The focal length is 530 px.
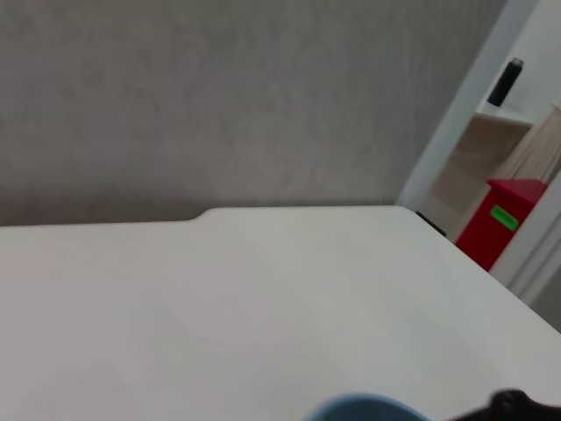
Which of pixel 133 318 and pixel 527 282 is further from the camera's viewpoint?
pixel 527 282

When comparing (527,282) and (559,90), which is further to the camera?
(559,90)

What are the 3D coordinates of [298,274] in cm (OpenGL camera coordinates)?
(2.4, -6.1, -53.0)

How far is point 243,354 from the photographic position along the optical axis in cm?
41.5

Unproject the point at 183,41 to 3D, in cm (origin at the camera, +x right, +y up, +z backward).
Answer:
(-7.7, 14.6, -45.6)

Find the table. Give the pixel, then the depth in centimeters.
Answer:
(264, 299), 47.7 centimeters

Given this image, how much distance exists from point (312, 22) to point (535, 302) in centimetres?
84.8

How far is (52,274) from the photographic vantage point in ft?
1.356

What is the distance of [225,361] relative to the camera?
15.90 inches

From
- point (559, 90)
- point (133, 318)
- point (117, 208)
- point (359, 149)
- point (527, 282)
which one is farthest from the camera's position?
point (559, 90)

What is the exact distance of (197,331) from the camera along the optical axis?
42.1cm

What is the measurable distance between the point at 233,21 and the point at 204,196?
184mm

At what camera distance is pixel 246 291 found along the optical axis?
0.478 meters

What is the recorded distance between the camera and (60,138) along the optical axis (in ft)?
1.488

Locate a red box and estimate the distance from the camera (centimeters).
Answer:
(501, 220), 157.5 centimeters

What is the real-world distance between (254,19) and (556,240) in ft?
2.777

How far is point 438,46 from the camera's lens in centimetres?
60.7

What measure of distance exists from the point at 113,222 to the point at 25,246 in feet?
0.362

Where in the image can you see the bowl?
(364, 409)

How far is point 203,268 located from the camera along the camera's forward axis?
483mm
